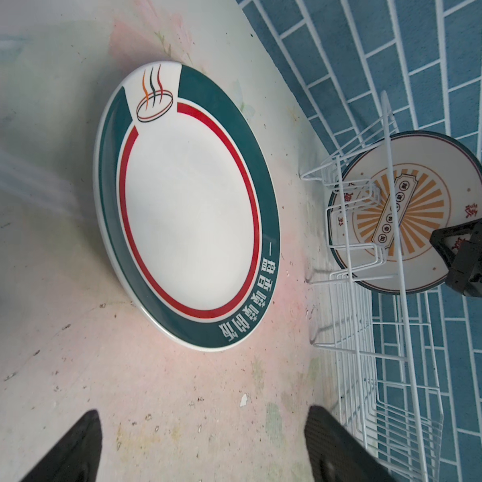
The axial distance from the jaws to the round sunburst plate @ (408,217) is 26.9 centimeters.
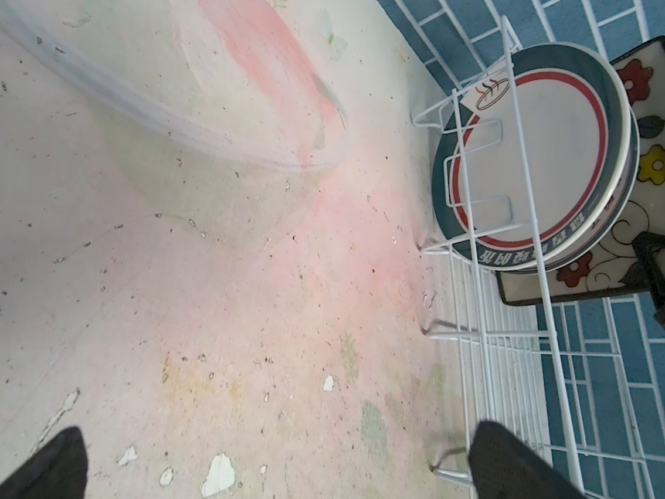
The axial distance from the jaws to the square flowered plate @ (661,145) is 25.9 centimeters.
